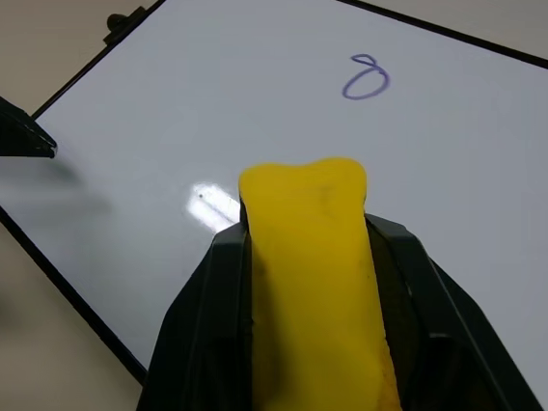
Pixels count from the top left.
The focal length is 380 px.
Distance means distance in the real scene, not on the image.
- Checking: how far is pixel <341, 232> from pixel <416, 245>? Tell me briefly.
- About 1.9 centimetres.
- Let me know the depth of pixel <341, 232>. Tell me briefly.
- It's about 9.3 centimetres away.
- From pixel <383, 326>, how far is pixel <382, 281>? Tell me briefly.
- Somewhere around 1.0 centimetres.
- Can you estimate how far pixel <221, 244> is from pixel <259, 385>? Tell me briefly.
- About 3.0 centimetres.
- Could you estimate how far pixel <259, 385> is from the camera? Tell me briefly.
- Approximately 7.9 centimetres.
